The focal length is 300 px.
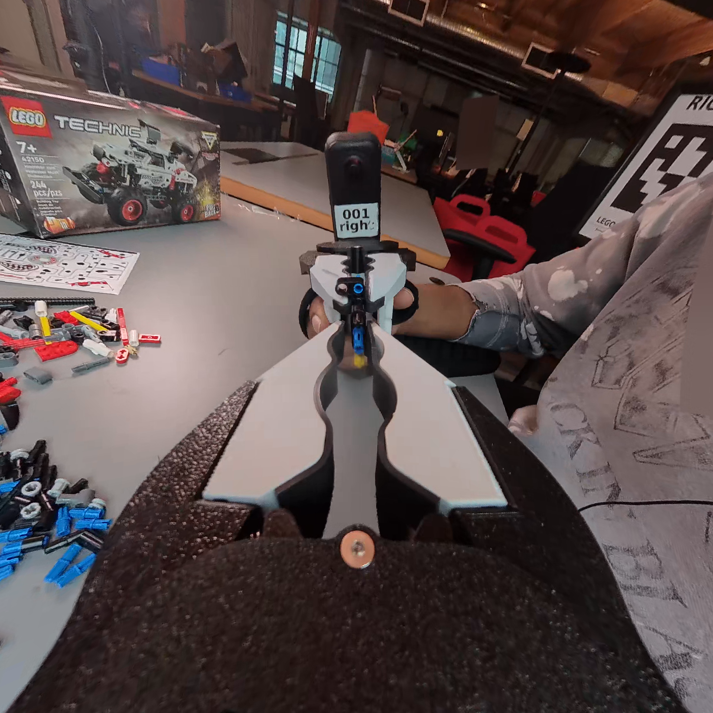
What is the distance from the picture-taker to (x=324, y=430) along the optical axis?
0.260ft

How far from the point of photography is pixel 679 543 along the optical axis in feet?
0.584

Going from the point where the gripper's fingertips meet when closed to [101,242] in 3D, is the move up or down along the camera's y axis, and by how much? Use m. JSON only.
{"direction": "up", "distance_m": 0.132}

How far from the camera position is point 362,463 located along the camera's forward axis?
0.810ft

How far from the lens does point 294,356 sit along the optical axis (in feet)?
0.359

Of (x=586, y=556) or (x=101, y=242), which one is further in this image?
(x=101, y=242)

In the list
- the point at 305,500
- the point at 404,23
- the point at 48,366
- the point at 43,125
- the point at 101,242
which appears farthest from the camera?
the point at 404,23

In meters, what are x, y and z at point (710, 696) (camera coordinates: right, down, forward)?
(0.169, 0.162, 0.142)

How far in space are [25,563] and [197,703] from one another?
192 millimetres

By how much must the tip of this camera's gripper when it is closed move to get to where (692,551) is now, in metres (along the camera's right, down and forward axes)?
(0.193, 0.126, 0.019)

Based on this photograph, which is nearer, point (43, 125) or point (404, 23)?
point (43, 125)

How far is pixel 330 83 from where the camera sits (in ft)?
16.237

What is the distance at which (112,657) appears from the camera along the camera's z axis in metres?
0.040

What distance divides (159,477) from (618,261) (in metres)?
0.416

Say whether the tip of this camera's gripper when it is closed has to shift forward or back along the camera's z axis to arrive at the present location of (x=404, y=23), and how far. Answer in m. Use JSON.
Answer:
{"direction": "forward", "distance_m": 4.442}

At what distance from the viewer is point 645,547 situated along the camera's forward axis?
189 mm

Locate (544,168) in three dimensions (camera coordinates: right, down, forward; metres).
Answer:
(3.132, -3.119, 4.971)

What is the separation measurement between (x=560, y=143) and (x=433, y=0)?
2.880 metres

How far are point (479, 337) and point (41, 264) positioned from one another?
19.72 inches

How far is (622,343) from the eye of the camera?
26.2 cm

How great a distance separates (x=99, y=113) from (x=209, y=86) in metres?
3.119

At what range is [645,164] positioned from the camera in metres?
0.605

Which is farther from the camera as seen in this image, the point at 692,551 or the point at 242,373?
the point at 242,373

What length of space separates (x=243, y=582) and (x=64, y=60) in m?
5.321

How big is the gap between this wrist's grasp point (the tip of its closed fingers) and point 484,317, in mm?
272

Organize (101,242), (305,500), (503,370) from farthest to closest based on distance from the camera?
(503,370) > (101,242) > (305,500)

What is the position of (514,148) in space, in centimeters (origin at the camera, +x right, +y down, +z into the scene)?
(261.8, -345.1, 496.8)
